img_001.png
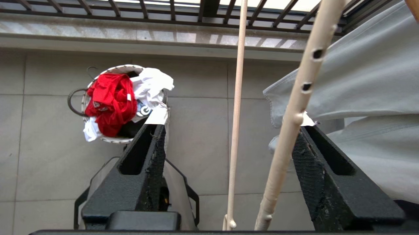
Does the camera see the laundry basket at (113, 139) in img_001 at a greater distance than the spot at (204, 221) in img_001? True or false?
False

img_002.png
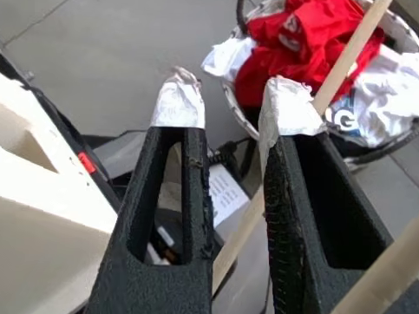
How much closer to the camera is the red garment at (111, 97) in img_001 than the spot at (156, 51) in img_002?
0.59 m

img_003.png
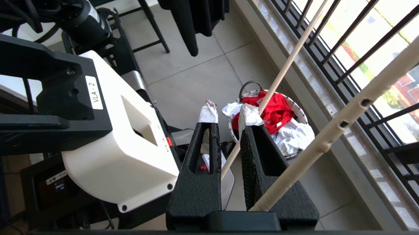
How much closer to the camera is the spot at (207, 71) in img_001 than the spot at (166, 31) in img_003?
0.33 m

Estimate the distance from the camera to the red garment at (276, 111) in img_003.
0.99 m

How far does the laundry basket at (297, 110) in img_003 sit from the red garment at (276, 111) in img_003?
0.12 m

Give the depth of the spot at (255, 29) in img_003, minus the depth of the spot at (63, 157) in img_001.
0.24 m

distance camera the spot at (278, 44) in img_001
1.11 m

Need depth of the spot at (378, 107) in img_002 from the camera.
1.00 m

